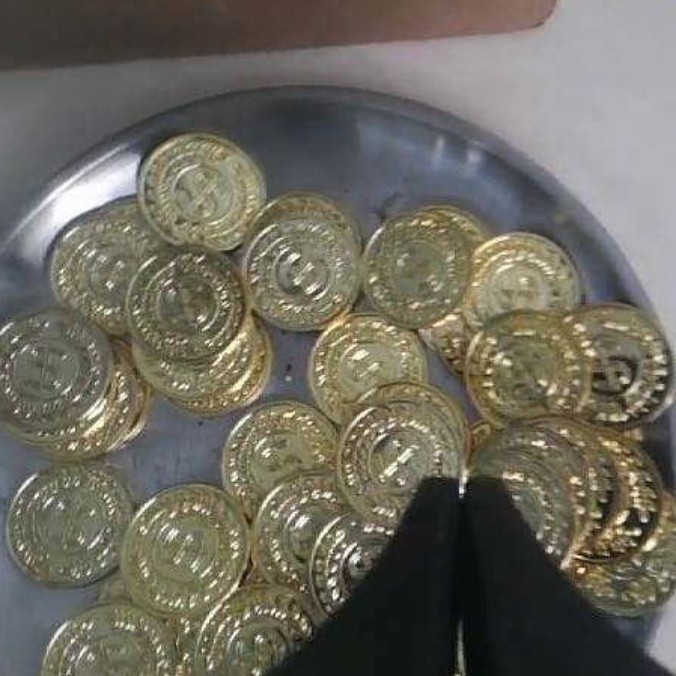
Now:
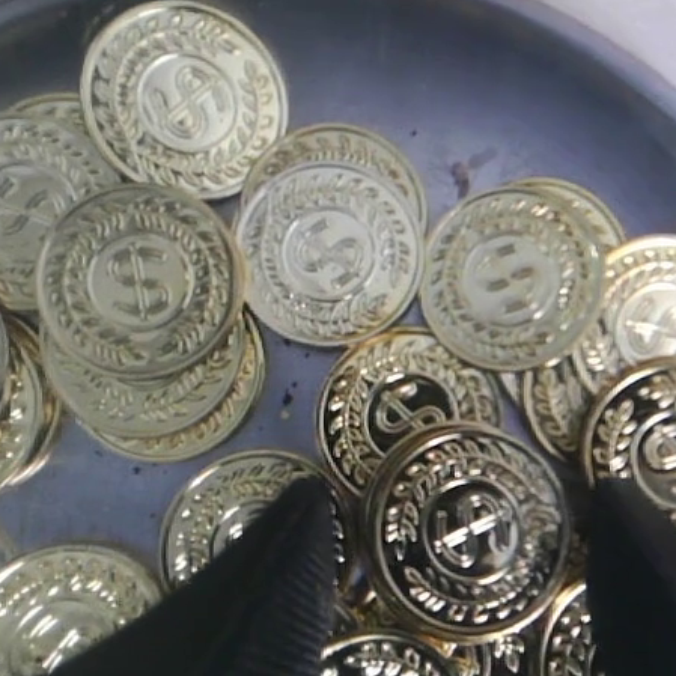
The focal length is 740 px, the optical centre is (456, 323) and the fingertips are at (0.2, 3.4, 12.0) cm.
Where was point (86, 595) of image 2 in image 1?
[193, 513]
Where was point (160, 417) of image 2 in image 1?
[210, 387]
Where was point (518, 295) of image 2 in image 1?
[423, 279]
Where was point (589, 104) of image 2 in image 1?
[454, 156]
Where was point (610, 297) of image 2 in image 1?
[482, 275]
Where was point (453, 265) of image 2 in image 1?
[381, 267]
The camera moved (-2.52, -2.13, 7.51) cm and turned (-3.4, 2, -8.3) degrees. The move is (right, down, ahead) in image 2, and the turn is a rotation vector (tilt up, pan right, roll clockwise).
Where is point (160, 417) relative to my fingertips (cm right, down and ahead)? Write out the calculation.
Match in image 1: (210, 387)
Lens distortion: small
With the camera's turn undone = (210, 387) rotated by (3.4, -2, 8.3) degrees = (178, 305)
Shift in y = 305 − 417 = -112 px
Pixels from centre = 305 − 323 = -18 px
Depth = (focal length × move down − pixels from centre × move ahead) / shift = (740 × (-2.13) − (-18) × 7.51) / (-112) = (-1576.2 − (-135.18)) / (-112) = -1441.02 / (-112) = 12.9 cm
Right of the camera = (x − centre x) × depth / focal length = (160 − 456) × 12.9 / 740 = -5.2 cm
Down from the camera = (y − centre y) × depth / focal length = (417 − 323) × 12.9 / 740 = 1.6 cm
From the fingertips = (right, down, depth) − fingertips = (-5.2, 1.6, 12.9) − (0.2, 3.4, 12.0) = (-5.4, -1.8, 0.9) cm
Would closing now pinch that exact spot? no
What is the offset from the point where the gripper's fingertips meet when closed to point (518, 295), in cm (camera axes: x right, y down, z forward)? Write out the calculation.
Match in image 1: (423, 279)
Lens distortion: small
With the camera's turn undone = (423, 279) rotated by (3.4, -2, 8.3) degrees = (407, 229)
Shift in x = 407 − 518 = -111 px
Pixels from centre = 407 − 456 = -49 px
Depth = (focal length × move right − pixels from centre × move ahead) / shift = (740 × (-2.52) − (-49) × 7.51) / (-111) = (-1864.8 − (-367.99)) / (-111) = -1496.81 / (-111) = 13.5 cm
Right of the camera = (x − centre x) × depth / focal length = (518 − 456) × 13.5 / 740 = 1.1 cm
Down from the camera = (y − centre y) × depth / focal length = (295 − 323) × 13.5 / 740 = -0.5 cm
From the fingertips = (right, down, depth) − fingertips = (1.1, -0.5, 13.5) − (0.2, 3.4, 12.0) = (0.9, -3.9, 1.5) cm
Would closing now pinch that exact spot? no
